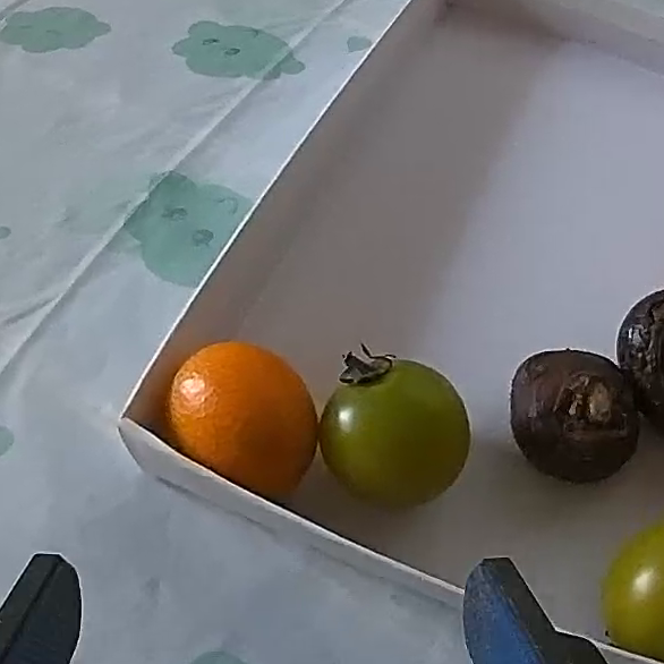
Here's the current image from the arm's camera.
Input: Viewed from the camera, which direction does the orange fruit at (243, 410) move if it trades places with the dark brown fruit at (577, 426): right or left?
Output: right
Input: Suppose the picture is spun 180°: on which side of the green tomato at (393, 420) does the orange fruit at (243, 410) land, right or left?
Output: right
Input: Which direction, right or left from the camera's perspective, does the green tomato at (393, 420) travel if someone pushes it directly away from the dark brown fruit at (577, 426)?
Output: left
